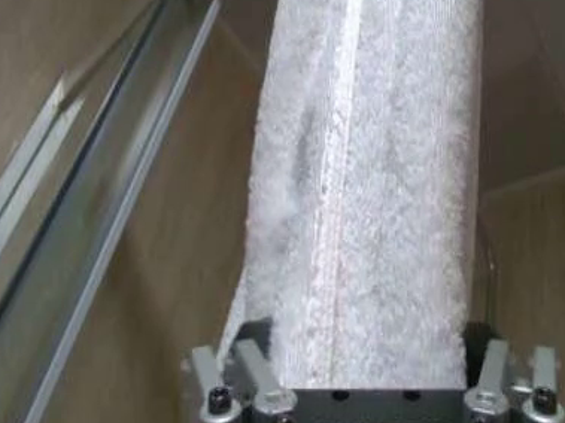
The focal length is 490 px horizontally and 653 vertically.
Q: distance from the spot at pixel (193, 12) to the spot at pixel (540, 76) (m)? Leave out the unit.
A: 0.681
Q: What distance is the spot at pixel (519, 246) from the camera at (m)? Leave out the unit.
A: 1.027
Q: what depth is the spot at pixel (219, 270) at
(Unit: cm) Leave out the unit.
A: 101.8
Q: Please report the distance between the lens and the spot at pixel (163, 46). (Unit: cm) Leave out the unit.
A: 54.4
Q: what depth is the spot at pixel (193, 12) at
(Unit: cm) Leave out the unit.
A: 57.2
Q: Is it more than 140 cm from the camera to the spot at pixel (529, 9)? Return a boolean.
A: false
